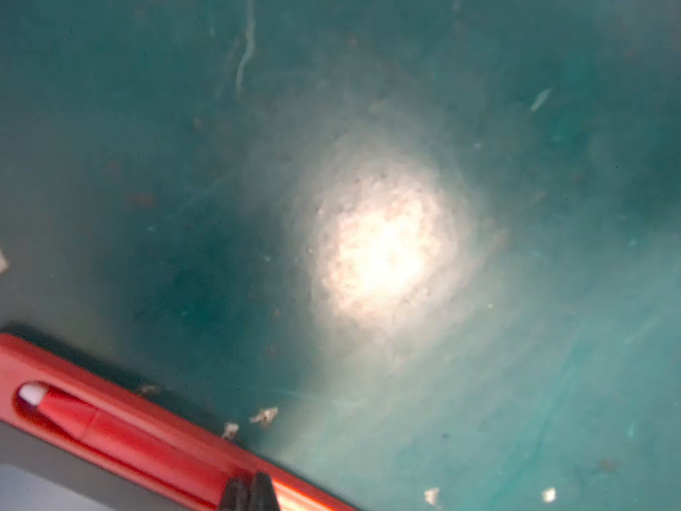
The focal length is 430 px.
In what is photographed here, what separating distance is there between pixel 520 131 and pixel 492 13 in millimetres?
20

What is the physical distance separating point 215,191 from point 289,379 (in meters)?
0.04

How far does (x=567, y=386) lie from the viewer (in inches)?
4.39

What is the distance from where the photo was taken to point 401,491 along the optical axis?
113 mm

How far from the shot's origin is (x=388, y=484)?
0.11 metres

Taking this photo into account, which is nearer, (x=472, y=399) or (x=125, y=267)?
(x=125, y=267)

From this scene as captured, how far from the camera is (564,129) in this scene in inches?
3.40

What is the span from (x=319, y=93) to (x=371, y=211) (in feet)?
0.07

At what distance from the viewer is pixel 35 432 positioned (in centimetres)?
7.7

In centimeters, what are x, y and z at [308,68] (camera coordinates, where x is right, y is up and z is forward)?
(-0.6, 2.9, 7.0)

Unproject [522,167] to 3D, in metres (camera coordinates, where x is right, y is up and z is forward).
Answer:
(0.032, 0.015, 0.087)

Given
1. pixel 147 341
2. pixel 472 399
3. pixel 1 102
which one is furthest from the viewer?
pixel 472 399

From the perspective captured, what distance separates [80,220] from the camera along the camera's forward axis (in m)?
0.07

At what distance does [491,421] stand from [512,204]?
50mm

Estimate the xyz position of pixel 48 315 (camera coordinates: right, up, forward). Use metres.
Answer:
(-0.056, -0.011, 0.073)

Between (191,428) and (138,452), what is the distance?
12mm

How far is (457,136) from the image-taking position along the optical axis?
8.2cm

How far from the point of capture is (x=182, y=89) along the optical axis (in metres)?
0.07

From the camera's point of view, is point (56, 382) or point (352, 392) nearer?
point (56, 382)

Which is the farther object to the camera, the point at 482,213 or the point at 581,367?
the point at 581,367

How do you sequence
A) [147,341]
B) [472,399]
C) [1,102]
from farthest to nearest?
1. [472,399]
2. [147,341]
3. [1,102]

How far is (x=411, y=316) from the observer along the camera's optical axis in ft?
0.31

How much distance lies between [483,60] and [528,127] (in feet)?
0.05
